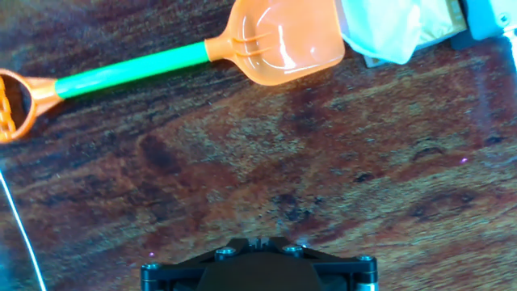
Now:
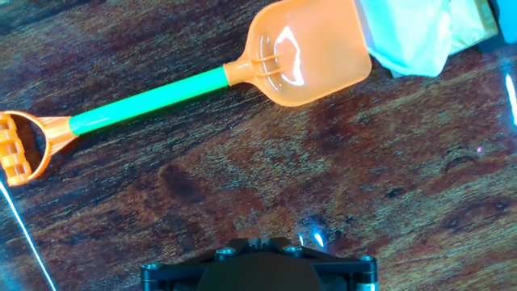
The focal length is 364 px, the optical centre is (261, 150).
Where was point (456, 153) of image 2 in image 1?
[425, 145]
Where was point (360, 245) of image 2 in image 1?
[327, 226]
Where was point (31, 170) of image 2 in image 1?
[16, 129]
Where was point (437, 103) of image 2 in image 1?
[409, 95]
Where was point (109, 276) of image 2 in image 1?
[83, 239]
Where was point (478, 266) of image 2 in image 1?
[442, 256]
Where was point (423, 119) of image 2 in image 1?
[395, 109]
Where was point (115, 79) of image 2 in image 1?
[103, 48]
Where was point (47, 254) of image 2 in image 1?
[25, 213]
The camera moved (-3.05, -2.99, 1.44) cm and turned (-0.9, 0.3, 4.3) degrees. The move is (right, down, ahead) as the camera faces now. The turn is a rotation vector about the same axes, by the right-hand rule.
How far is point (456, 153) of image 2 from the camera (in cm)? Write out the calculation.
In image 1: (425, 145)
Lens distortion: small
Corrected for the turn = (425, 145) rotated by (0.9, -0.3, -4.3) degrees = (422, 127)
Shift in x = 422 - 456 = -34 px
Pixels from centre = 422 - 261 = 161 px
Depth = (focal length * move right - pixels from centre * move ahead) / shift = (364 * (-3.05) - 161 * 1.44) / (-34) = (-1110.2 - 231.84) / (-34) = -1342.04 / (-34) = 39.5 cm
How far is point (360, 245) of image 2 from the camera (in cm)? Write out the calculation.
In image 1: (327, 226)
Lens distortion: small
Corrected for the turn = (327, 226) rotated by (0.9, -0.3, -4.3) degrees = (330, 215)
Shift in x = 330 - 360 = -30 px
Pixels from centre = 330 - 261 = 69 px
Depth = (focal length * move right - pixels from centre * move ahead) / shift = (364 * (-3.05) - 69 * 1.44) / (-30) = (-1110.2 - 99.36) / (-30) = -1209.56 / (-30) = 40.3 cm
